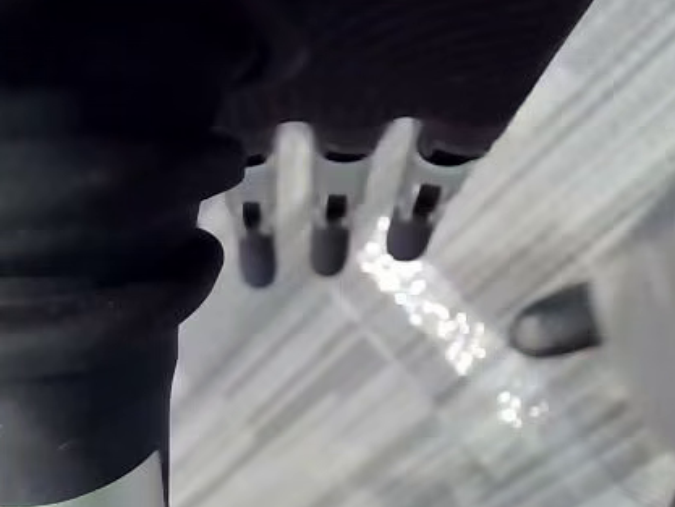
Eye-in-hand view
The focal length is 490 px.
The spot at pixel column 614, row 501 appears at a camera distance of 19.8 inches.
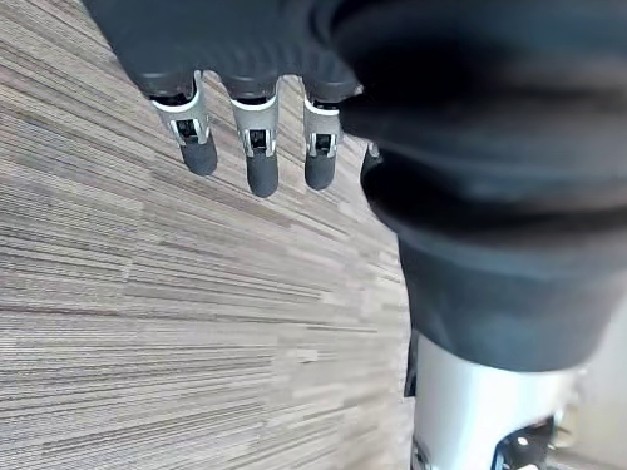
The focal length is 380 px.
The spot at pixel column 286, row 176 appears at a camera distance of 40.0 inches.
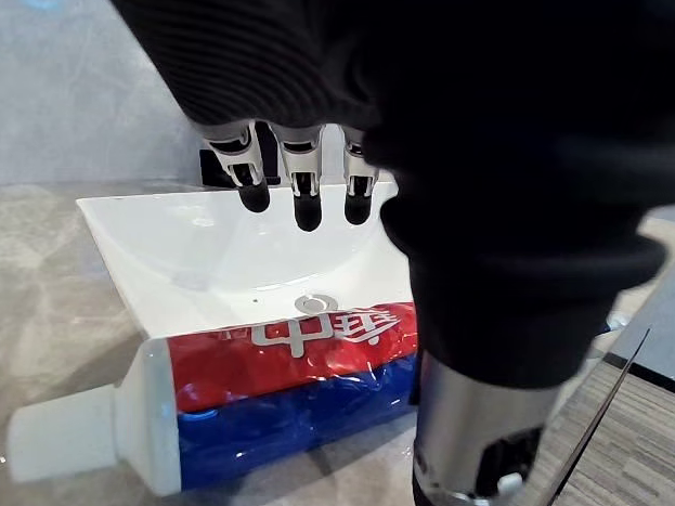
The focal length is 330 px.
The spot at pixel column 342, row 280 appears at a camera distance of 19.6 inches.
